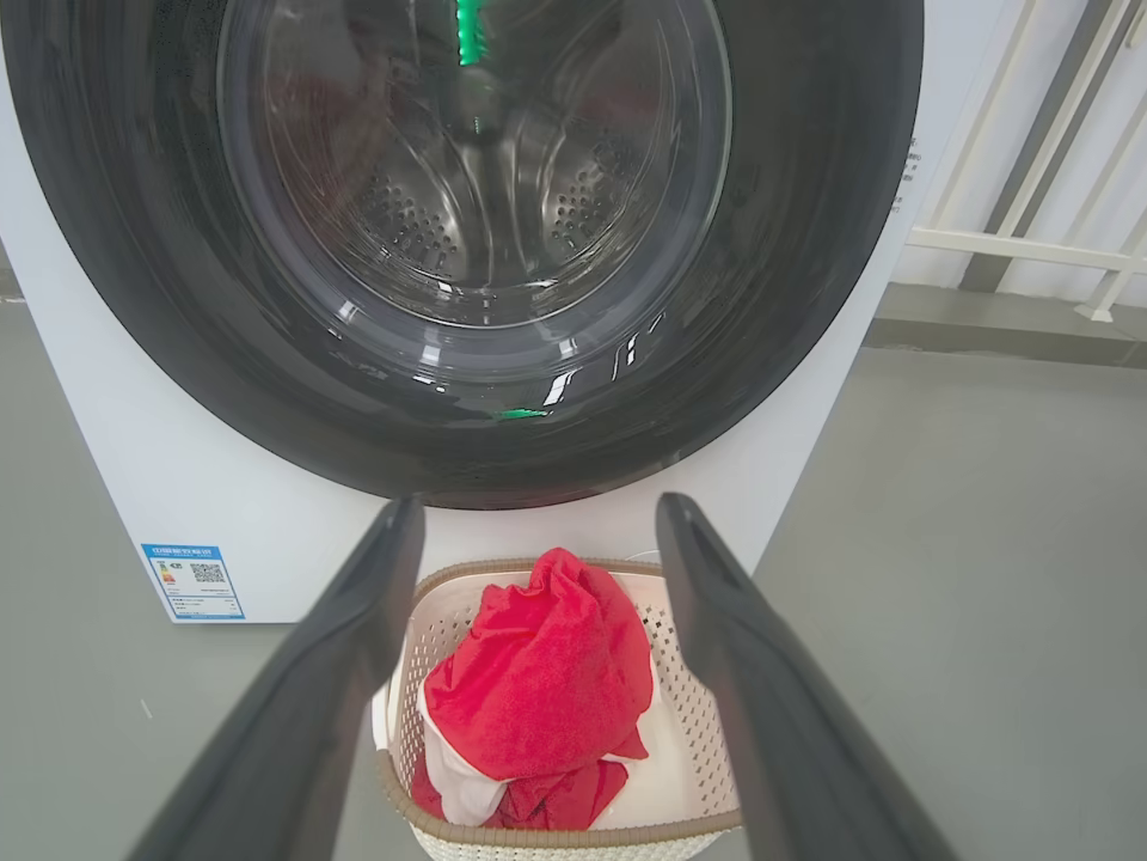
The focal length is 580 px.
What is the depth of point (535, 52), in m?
0.364
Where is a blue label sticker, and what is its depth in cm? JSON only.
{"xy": [190, 572], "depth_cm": 56.1}
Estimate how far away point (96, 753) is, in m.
0.504
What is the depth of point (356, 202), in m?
0.397
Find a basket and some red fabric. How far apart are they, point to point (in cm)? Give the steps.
Basket: at (446, 602), depth ~ 53.7 cm
Red fabric: at (535, 691), depth ~ 44.5 cm
Offset across the image ~ 9.5 cm
Depth offset = 53.7 - 44.5 = 9.2 cm
Straight-line distance = sqrt(offset across the image**2 + depth offset**2) = sqrt(9.5**2 + 9.2**2) = 13.2 cm
